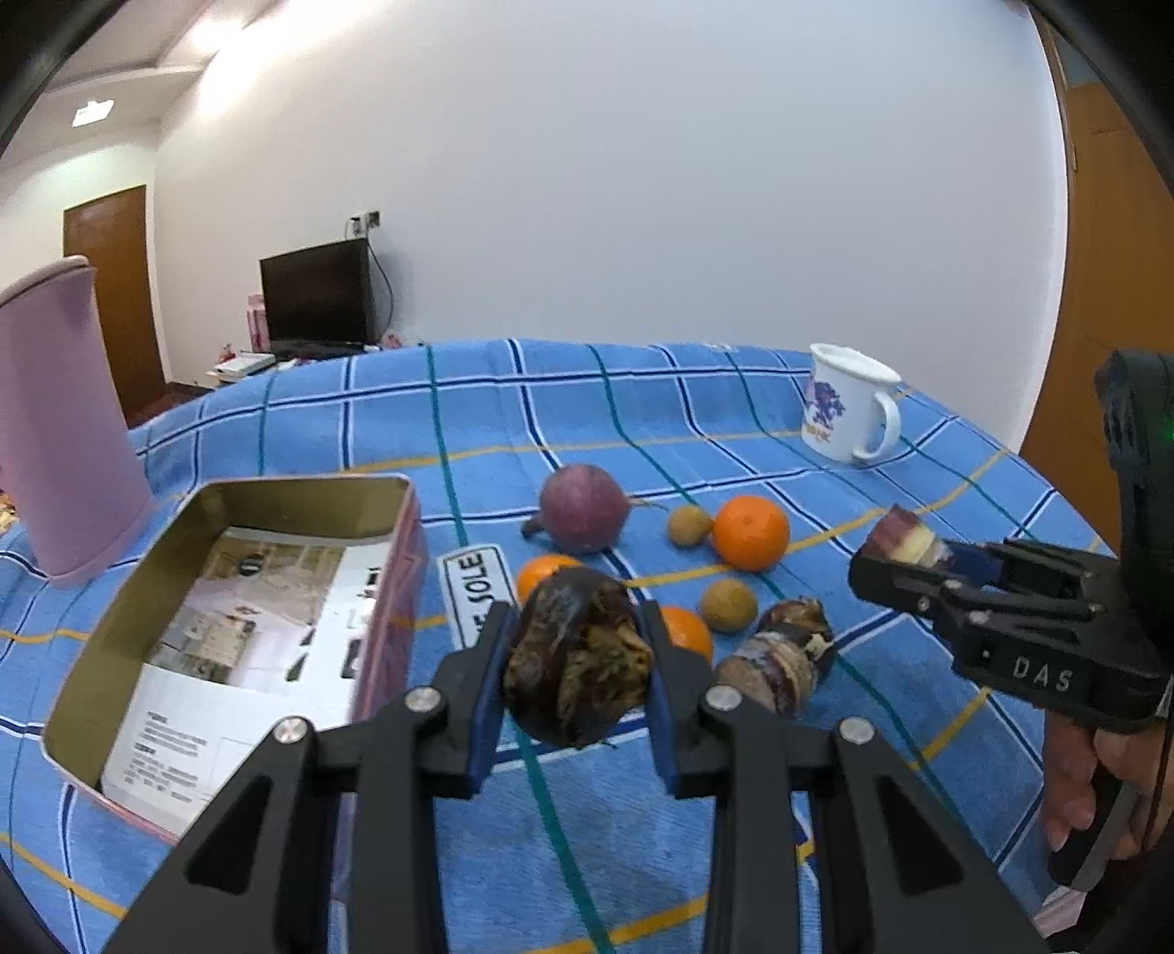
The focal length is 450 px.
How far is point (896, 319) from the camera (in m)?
0.984
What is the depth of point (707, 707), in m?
0.076
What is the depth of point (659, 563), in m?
0.250
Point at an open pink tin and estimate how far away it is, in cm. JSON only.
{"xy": [309, 485], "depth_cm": 22.3}
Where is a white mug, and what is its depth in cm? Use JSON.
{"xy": [848, 404], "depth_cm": 35.2}
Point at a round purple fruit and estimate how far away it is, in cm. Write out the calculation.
Position in the image: (584, 507)
Edges: (540, 491), (621, 530)
Size in pixels = sqrt((621 - 540)^2 + (530 - 491)^2) = 90 px
Actual size ≈ 4.8 cm
Distance = focal length * actual size / size in pixels = 450 * 4.8 / 90 = 24.0 cm
